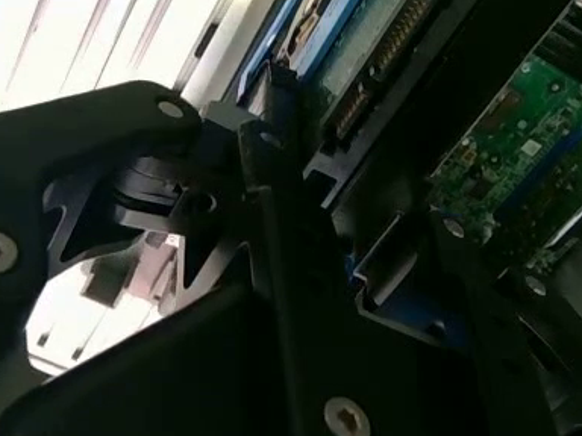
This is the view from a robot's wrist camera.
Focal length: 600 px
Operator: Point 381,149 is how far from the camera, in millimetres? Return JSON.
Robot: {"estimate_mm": 128}
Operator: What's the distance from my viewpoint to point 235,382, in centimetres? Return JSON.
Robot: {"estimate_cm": 7.2}
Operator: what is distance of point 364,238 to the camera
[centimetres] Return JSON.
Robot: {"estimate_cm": 13.9}
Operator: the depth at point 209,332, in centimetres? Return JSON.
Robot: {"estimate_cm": 7.7}
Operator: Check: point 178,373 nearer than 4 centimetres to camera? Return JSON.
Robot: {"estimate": false}
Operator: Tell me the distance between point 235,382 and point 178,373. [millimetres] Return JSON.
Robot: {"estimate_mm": 7}
